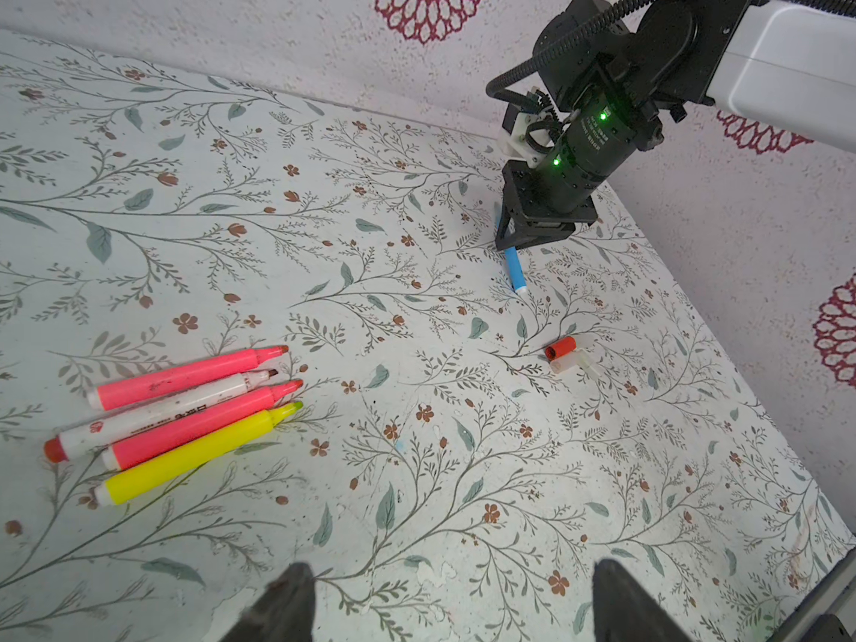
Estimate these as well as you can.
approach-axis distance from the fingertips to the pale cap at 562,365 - 0.333 m
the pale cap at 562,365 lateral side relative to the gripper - right
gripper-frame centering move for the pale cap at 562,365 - 0.120 m right / 0.126 m down
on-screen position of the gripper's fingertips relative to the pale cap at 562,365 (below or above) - below
